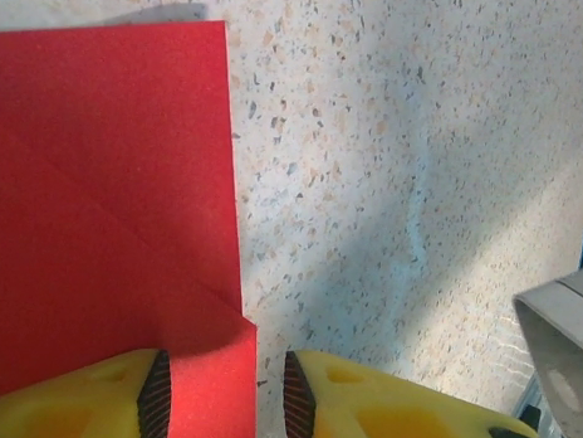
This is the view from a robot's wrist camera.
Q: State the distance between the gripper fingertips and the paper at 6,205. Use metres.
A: 0.051
